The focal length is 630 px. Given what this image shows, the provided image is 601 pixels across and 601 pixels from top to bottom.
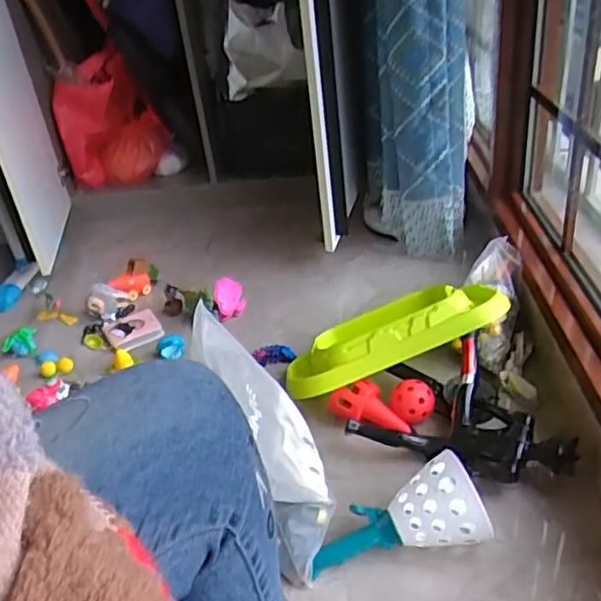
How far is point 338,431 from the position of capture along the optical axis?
1.045 meters

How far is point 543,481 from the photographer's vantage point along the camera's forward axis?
89.0 cm

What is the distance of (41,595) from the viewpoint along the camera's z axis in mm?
272

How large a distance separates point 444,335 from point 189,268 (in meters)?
0.982

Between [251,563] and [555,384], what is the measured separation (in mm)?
834

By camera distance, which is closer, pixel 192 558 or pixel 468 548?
pixel 192 558

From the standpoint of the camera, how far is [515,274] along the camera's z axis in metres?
1.248

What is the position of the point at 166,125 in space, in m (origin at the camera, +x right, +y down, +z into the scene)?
(-0.421, -0.553, 1.984)

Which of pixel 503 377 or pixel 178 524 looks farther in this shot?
pixel 503 377

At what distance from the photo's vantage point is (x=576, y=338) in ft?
3.979

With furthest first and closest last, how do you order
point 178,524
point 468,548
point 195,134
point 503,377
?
1. point 195,134
2. point 503,377
3. point 468,548
4. point 178,524

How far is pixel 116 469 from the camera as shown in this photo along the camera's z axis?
372 millimetres

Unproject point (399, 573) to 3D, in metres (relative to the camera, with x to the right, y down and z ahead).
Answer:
(0.130, 0.358, 0.827)

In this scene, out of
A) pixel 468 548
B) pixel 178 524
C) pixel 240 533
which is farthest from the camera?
pixel 468 548

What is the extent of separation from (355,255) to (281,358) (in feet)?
1.625

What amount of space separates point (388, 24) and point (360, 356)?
864 mm

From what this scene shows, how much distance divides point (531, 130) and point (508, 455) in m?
0.837

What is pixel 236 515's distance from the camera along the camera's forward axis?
16.16 inches

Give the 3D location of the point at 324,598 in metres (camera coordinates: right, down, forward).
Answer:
(0.031, 0.379, 0.800)

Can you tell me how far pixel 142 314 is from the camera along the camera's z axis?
142.5 cm

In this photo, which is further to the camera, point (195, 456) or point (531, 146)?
point (531, 146)

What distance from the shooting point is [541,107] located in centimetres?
134.1

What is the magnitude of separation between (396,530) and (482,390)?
1.169 ft
